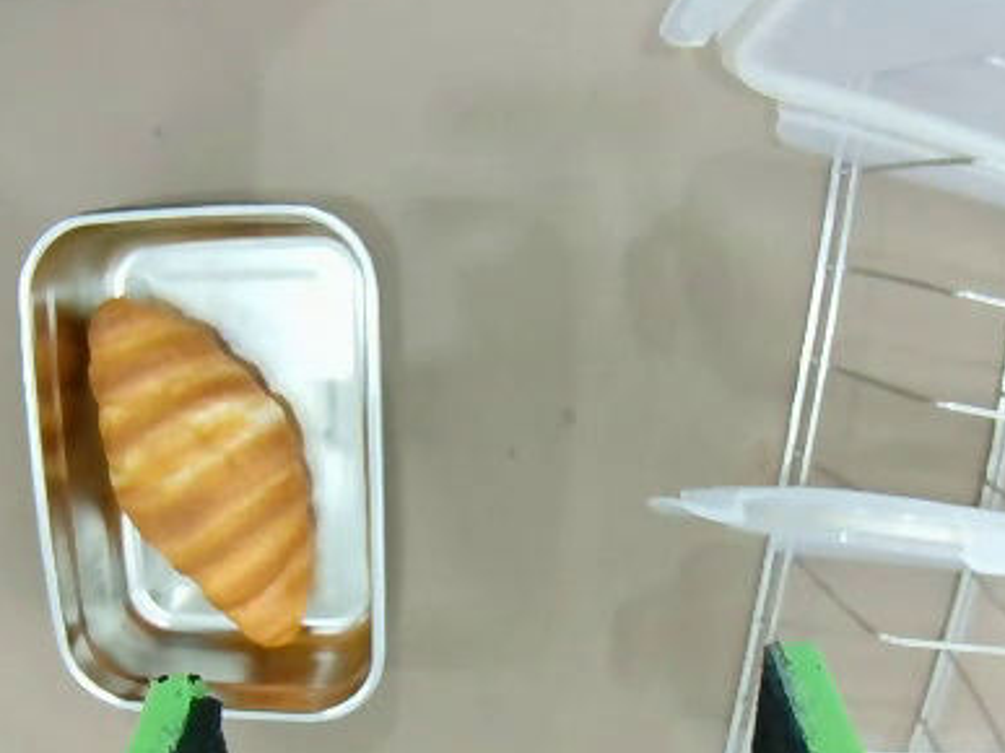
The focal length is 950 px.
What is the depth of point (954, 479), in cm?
36.3
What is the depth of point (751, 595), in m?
0.38
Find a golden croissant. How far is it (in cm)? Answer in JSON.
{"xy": [203, 450], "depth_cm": 32.7}
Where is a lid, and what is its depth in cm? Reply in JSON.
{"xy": [959, 35], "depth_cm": 22.3}
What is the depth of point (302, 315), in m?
0.36
